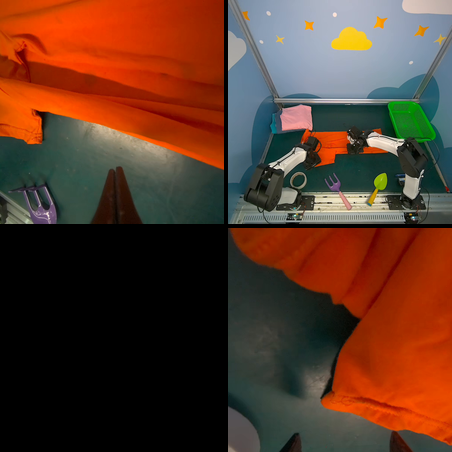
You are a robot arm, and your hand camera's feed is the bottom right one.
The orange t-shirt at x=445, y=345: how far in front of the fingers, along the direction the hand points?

2.6 centimetres.

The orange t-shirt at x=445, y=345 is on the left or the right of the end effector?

Hmm, right.

